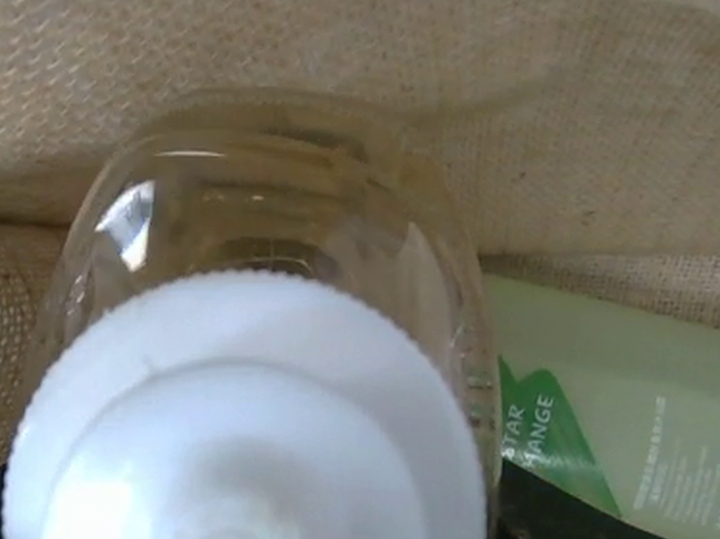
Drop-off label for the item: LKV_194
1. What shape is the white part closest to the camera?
It is round, with a ridged edge.
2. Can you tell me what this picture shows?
A close-up of a transparent container with a white lid, next to a pale green package with printed text, against coarse tan woven fabric.
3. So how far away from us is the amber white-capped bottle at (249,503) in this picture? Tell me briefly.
65 mm from the camera.
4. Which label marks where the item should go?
The item should go to LKV_194.
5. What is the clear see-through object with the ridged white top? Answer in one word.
Bottle
